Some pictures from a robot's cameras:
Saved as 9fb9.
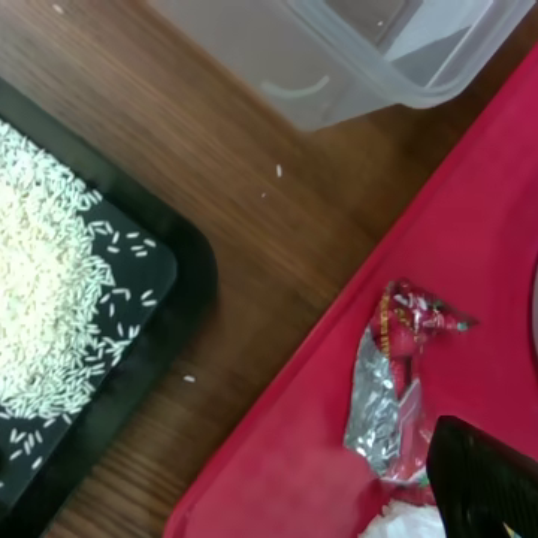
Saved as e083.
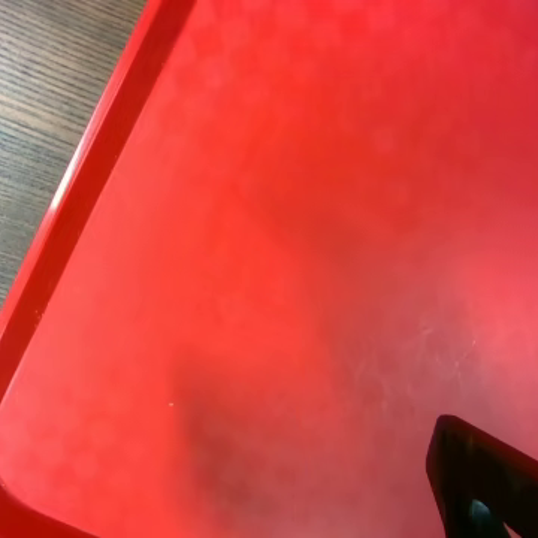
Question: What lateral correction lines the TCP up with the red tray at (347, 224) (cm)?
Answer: My estimate is 6.9cm right.

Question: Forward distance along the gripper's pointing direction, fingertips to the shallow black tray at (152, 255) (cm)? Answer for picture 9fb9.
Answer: 15.1cm along the approach axis.

